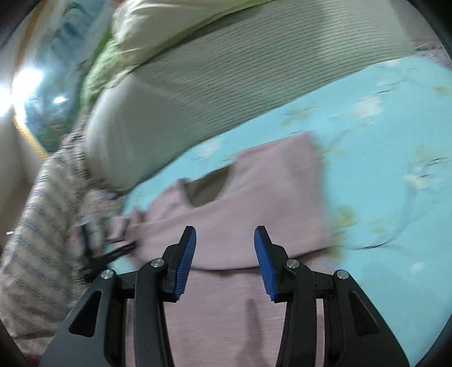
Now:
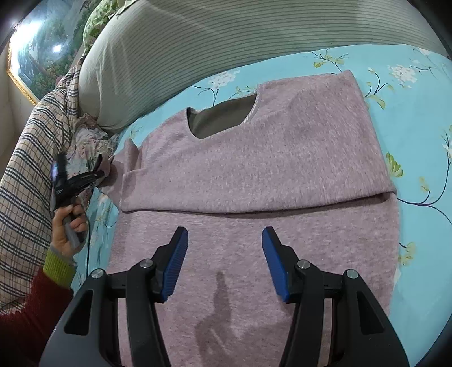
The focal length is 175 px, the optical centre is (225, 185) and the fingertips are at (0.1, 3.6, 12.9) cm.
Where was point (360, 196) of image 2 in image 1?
[311, 250]
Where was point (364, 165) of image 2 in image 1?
[316, 223]
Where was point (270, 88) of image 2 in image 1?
[246, 157]
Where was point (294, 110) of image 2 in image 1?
[265, 177]
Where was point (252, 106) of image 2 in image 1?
[235, 174]
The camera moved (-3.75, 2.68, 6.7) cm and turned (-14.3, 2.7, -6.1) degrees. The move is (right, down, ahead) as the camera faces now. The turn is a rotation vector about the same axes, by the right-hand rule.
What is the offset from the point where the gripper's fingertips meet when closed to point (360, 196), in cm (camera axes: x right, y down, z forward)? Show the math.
Same point in image 1: (311, 250)
Lens distortion: too large to triangulate
Depth by eye ≈ 12.2 cm
Right of the camera ≈ 12.2 cm
Down from the camera ≈ 1.0 cm
From the fingertips = (right, down, depth) − fingertips = (12.2, 1.0, 12.2) − (0.1, 3.6, 12.9) = (12.1, -2.6, -0.7) cm
Between the fingers? no
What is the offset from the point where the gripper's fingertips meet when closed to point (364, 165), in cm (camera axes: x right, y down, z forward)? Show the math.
Same point in image 1: (316, 223)
Lens distortion: too large to triangulate
Depth by eye ≈ 12.8 cm
Right of the camera ≈ 13.5 cm
Down from the camera ≈ -2.0 cm
From the fingertips = (right, down, depth) − fingertips = (13.5, -2.0, 12.8) − (0.1, 3.6, 12.9) = (13.4, -5.6, -0.1) cm
Between the fingers? no
